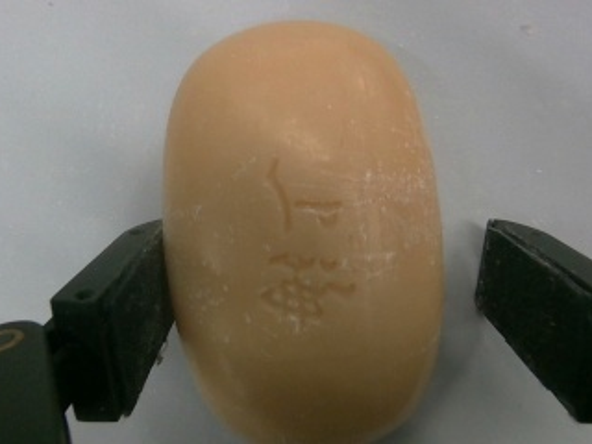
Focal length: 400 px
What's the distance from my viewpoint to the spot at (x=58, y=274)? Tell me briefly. Roughly 9.9 centimeters.
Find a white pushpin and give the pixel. There isn't a white pushpin in this view.
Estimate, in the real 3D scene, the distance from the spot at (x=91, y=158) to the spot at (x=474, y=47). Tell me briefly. About 9.7 centimeters, straight-line.
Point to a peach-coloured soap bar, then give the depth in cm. (x=304, y=241), 6.3 centimeters
